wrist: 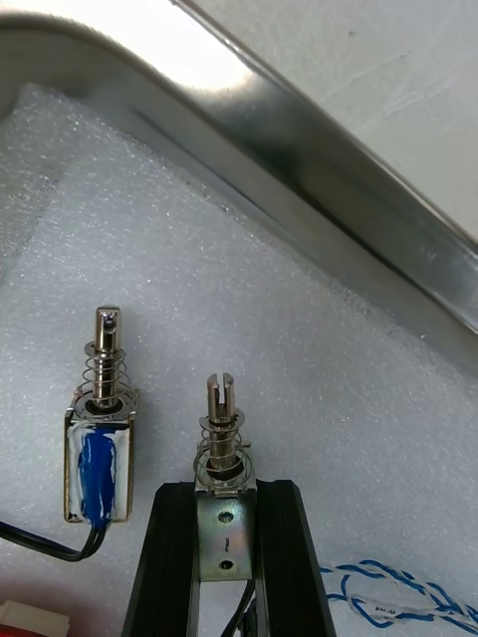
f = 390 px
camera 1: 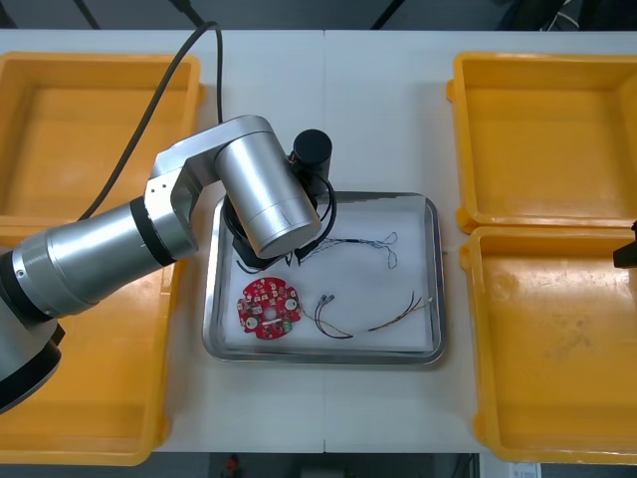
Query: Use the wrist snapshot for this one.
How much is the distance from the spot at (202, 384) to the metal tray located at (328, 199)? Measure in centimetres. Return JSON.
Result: {"answer_cm": 5.9}
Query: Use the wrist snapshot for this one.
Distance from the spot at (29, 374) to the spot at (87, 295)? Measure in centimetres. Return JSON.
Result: {"answer_cm": 2.7}
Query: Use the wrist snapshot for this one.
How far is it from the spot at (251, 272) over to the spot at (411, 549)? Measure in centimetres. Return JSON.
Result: {"answer_cm": 10.3}
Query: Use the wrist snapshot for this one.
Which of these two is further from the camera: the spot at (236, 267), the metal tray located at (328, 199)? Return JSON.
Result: {"answer": "spot at (236, 267)"}
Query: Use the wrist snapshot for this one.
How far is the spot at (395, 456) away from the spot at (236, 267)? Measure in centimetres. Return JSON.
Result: {"answer_cm": 7.2}
